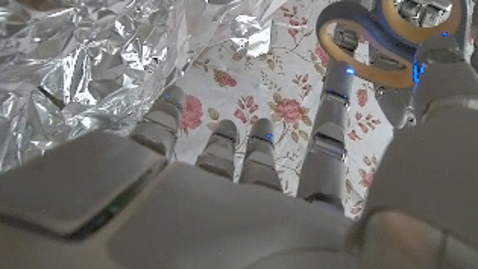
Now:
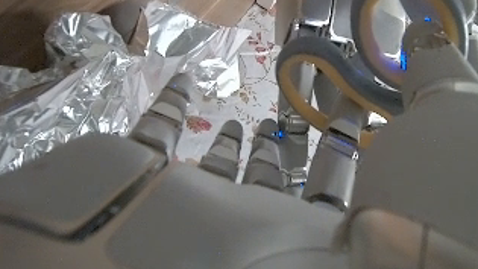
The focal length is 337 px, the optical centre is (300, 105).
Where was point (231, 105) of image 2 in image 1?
[257, 69]
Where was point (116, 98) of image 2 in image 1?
[160, 25]
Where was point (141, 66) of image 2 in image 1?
[186, 5]
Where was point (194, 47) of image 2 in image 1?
[234, 0]
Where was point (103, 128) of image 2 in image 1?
[146, 51]
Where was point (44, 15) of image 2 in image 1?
out of view
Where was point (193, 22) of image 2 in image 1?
out of view
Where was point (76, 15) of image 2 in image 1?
out of view
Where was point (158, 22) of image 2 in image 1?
out of view
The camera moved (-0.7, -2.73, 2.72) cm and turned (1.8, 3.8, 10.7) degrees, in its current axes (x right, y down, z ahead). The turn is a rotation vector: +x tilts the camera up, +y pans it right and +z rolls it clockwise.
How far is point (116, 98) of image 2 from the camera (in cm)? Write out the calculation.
Same point in image 1: (160, 25)
Lens distortion: small, but non-square pixels can throw off triangulation
Depth by eye ≈ 29.5 cm
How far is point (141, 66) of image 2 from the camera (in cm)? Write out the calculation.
Same point in image 1: (186, 5)
Lens distortion: small, but non-square pixels can throw off triangulation
Depth by eye ≈ 36.9 cm
